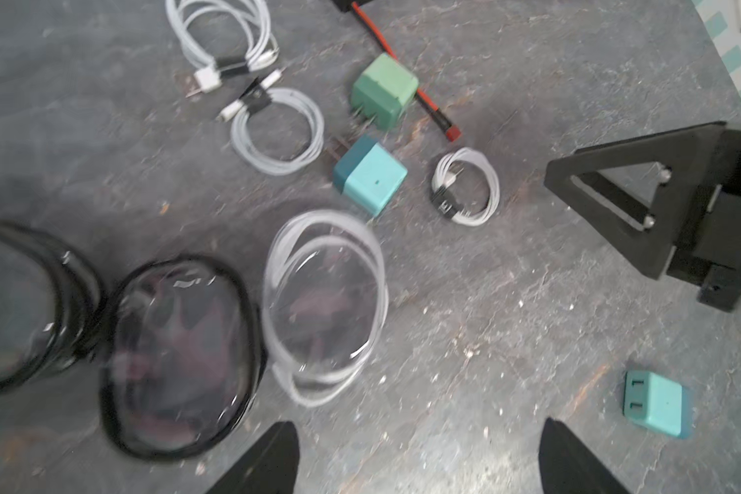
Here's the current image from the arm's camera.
- the teal adapter @ <369, 174> depth: 25cm
- breadth of the teal adapter @ <369, 174>: 5cm
